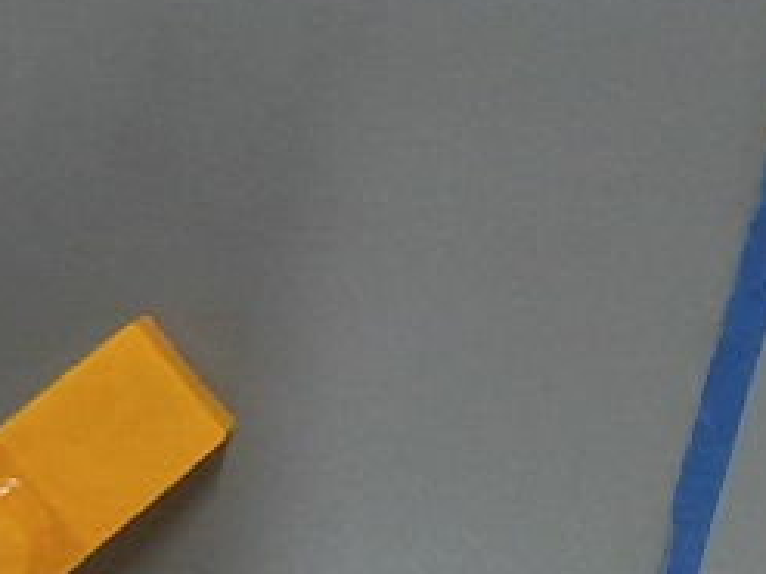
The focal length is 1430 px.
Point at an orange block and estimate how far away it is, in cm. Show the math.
Position in the image: (48, 482)
Edges: (0, 427), (98, 548)
Size in the image = √((98 − 0)² + (548 − 427)²) = 156 px
Actual size ≈ 3.1 cm
Distance from the camera = focal length × actual size ÷ size in the image = 1430 × 3.1 ÷ 156 = 28.4 cm
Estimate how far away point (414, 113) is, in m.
0.31
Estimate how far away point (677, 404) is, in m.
0.31
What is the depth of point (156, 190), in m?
0.31
